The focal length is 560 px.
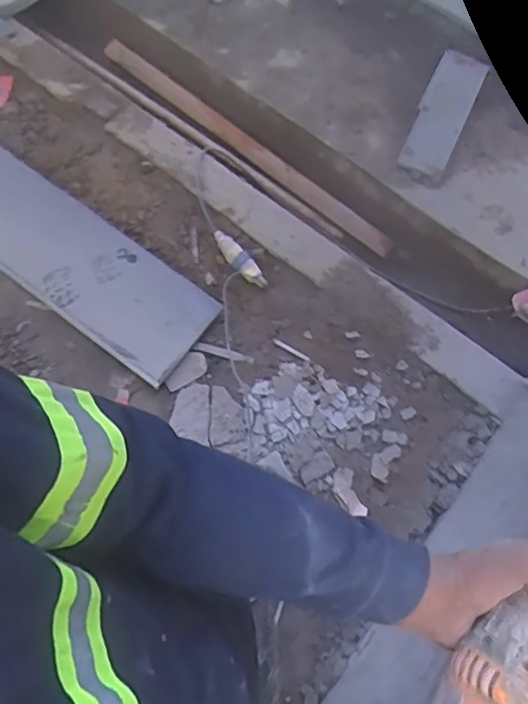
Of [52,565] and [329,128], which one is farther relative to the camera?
[329,128]

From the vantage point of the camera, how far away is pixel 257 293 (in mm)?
1519

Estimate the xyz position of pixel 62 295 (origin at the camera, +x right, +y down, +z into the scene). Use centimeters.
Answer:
(-52.1, -14.6, 145.6)

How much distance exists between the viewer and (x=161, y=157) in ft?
5.342

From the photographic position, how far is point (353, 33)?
1782 mm

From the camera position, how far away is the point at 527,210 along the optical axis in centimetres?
158.1

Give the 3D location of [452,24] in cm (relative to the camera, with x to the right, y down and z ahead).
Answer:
(58.6, -101.7, 174.5)

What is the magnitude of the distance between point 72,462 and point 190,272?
50.81 inches

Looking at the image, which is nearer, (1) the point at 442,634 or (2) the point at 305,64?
(1) the point at 442,634

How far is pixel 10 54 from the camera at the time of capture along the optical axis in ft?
5.330

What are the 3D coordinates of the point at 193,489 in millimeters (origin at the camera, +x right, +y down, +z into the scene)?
(-44, 86, 350)

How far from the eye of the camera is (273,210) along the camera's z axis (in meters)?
1.611

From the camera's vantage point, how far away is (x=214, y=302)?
1.479 m

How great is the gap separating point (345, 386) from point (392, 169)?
27.12 inches

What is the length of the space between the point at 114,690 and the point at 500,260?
1.611 m

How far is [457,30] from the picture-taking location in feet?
5.758

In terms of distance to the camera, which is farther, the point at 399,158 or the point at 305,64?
the point at 305,64

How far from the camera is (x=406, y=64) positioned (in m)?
1.825

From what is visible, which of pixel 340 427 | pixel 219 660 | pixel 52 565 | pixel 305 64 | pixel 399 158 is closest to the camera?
pixel 52 565

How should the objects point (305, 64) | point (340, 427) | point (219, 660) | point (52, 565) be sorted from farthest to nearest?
point (305, 64)
point (340, 427)
point (219, 660)
point (52, 565)

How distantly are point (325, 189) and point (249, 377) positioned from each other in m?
0.739

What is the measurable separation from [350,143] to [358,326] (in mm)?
577

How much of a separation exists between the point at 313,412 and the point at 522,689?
1019 millimetres
